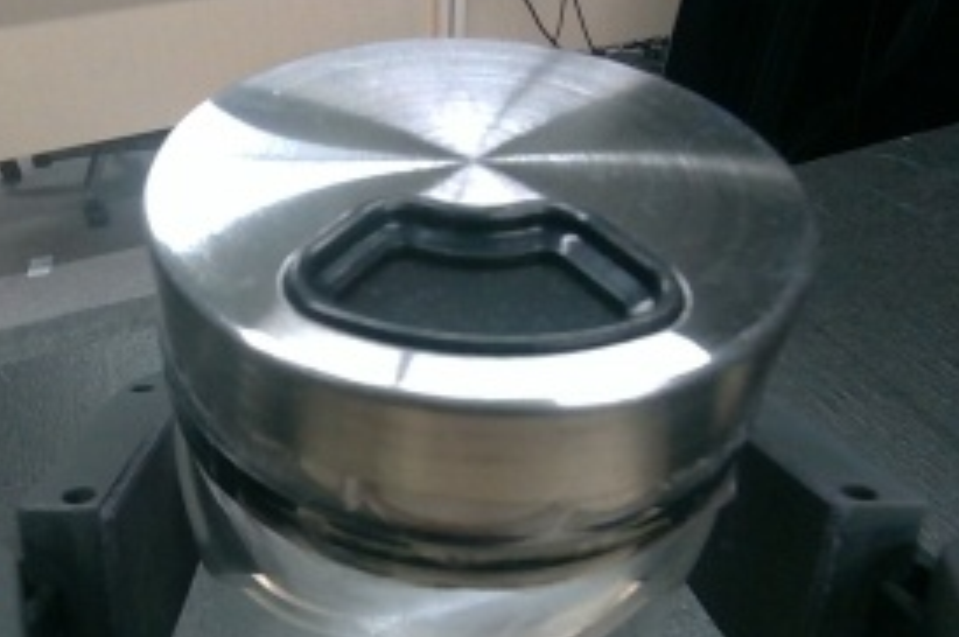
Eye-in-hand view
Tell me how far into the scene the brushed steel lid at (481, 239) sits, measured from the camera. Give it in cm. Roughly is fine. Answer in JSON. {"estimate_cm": 6}
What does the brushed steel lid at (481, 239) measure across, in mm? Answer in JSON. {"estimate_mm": 48}
